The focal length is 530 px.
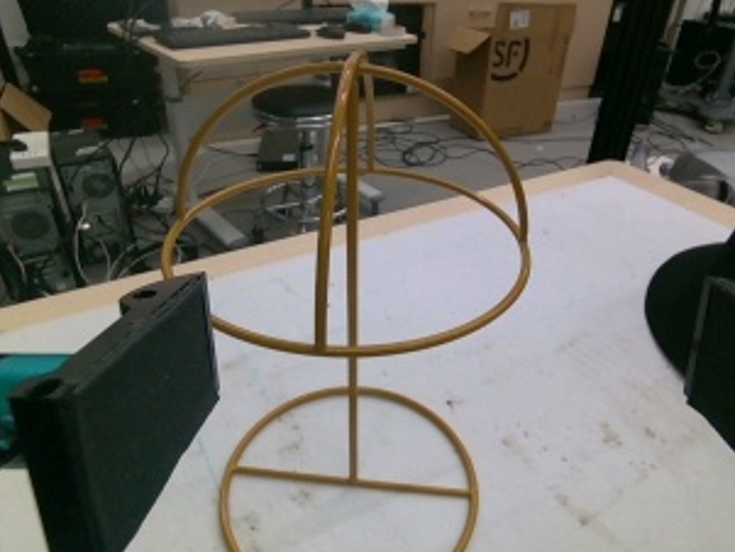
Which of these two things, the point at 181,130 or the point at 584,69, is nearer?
the point at 181,130

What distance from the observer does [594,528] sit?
1.002 ft

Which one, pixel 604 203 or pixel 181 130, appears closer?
pixel 604 203

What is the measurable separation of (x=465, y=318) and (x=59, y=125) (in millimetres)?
2653

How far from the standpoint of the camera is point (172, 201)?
6.508ft

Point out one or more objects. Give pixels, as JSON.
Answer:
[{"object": "wire hat stand", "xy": [350, 333]}]

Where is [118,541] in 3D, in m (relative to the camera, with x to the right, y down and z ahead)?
(-0.030, 0.032, 0.065)

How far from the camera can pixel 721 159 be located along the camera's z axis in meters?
1.872

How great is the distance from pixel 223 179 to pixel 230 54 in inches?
34.01

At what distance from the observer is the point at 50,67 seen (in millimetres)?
2395

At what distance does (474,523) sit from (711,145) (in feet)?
10.554

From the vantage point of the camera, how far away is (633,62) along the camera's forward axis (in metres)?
1.402

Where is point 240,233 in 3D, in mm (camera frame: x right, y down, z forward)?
(-400, -136, 1700)

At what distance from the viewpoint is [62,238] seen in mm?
1417

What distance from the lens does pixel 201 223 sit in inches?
69.94

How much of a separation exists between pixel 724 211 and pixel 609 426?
0.479 m

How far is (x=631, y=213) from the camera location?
663 millimetres

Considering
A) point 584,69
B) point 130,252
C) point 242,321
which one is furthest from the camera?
point 584,69
